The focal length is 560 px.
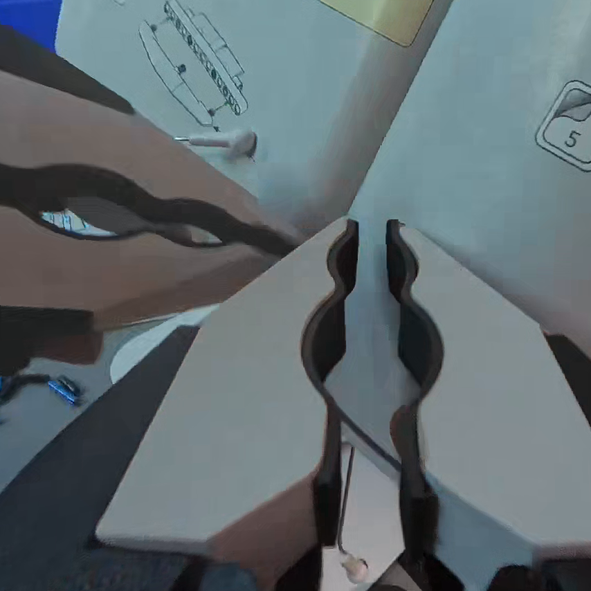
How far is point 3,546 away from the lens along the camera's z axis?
0.070 metres

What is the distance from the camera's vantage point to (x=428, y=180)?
14.2 cm

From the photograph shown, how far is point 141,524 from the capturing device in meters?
0.069

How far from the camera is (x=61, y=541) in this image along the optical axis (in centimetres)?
6.9

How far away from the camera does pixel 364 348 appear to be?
0.496ft

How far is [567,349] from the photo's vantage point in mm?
86

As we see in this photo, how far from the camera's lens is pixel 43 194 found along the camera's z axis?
6.32 inches

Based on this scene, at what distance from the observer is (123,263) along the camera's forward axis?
0.487 ft
